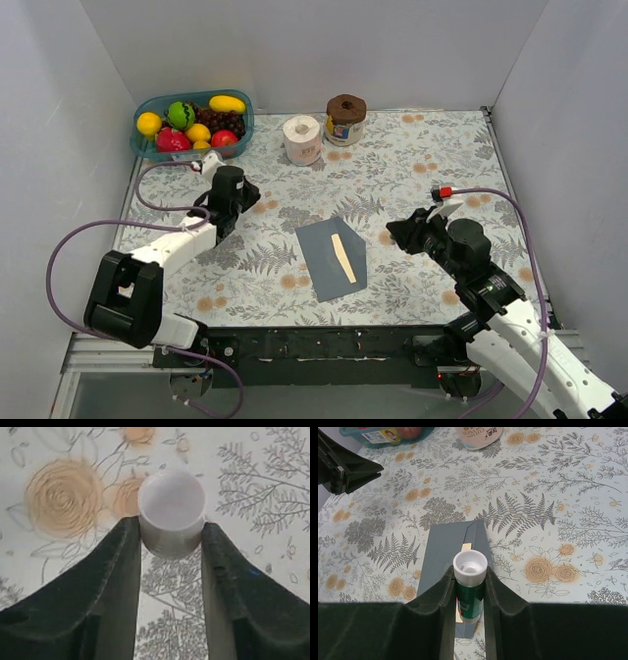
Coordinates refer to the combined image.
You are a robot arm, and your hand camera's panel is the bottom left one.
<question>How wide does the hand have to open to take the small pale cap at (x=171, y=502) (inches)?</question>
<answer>0.8</answer>
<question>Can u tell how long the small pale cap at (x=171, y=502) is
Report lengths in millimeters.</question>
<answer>27</answer>
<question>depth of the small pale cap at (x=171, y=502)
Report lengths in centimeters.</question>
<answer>14.1</answer>
